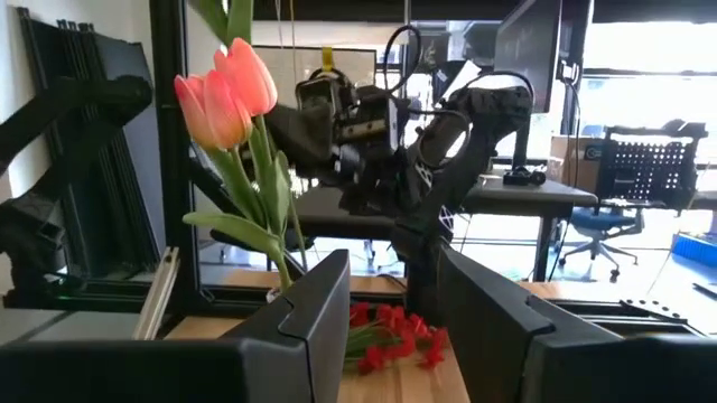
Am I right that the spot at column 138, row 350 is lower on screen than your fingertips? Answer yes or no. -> Yes
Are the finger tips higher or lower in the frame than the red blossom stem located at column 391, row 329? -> Higher
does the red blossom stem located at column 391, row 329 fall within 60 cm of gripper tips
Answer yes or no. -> Yes
